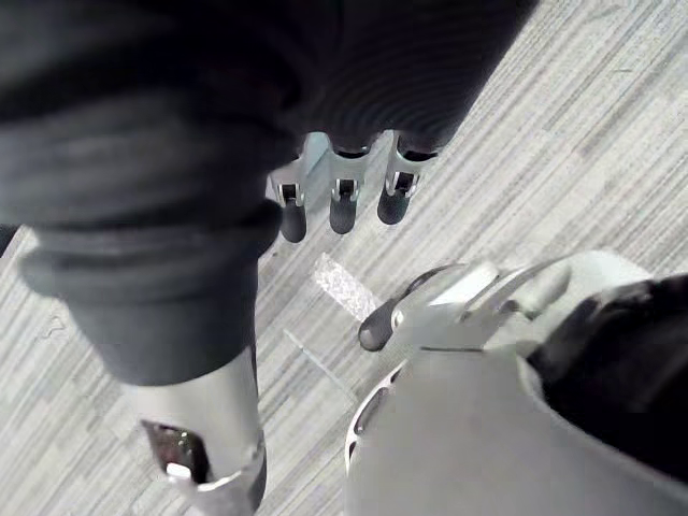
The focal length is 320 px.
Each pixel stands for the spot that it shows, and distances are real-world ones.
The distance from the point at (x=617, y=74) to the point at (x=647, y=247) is 280 mm.
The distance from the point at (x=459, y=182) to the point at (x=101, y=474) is 1029 mm.
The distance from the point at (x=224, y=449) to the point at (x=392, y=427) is 101 mm.
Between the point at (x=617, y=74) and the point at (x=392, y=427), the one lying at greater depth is the point at (x=617, y=74).
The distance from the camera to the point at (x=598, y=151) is 514 mm.
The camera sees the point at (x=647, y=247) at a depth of 492 mm.
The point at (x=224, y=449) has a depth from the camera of 73 mm.
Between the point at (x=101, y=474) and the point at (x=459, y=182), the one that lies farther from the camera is the point at (x=101, y=474).
